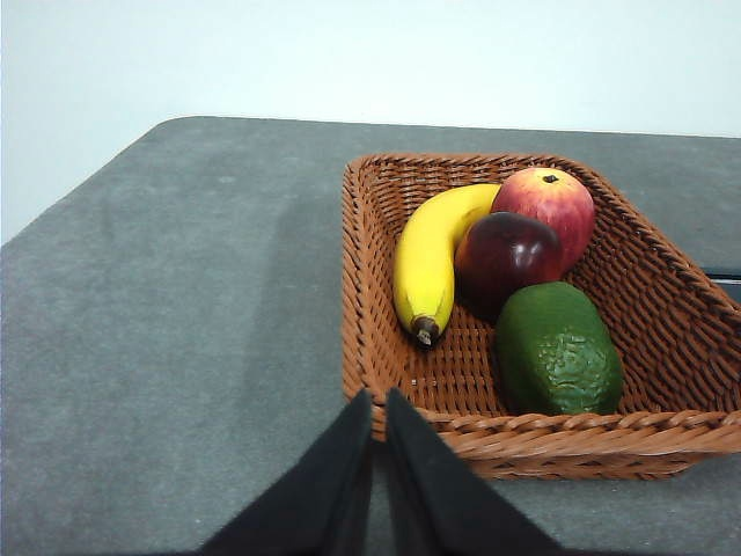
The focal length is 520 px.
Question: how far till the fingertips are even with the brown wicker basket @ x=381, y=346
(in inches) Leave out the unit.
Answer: 4.5

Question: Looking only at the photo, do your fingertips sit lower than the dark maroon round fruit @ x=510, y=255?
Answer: yes

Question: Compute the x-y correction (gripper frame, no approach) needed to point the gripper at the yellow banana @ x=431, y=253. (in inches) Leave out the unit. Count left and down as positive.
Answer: (-1.2, 1.0)

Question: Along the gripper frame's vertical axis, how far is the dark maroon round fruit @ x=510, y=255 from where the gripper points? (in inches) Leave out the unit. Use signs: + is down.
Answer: 0.8

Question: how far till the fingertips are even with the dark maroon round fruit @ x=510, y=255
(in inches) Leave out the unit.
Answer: 7.0

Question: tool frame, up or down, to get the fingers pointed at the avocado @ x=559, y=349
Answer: down

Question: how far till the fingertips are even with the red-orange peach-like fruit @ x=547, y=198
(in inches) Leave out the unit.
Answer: 9.0

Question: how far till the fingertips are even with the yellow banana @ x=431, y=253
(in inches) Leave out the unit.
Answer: 7.8

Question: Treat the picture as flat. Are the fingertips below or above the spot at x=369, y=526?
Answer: above

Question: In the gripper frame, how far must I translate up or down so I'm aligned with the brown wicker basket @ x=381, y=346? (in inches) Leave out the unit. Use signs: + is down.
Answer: 1.8

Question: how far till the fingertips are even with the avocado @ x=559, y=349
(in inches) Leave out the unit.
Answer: 4.1

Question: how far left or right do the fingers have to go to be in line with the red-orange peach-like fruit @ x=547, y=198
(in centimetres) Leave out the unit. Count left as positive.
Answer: -10.6

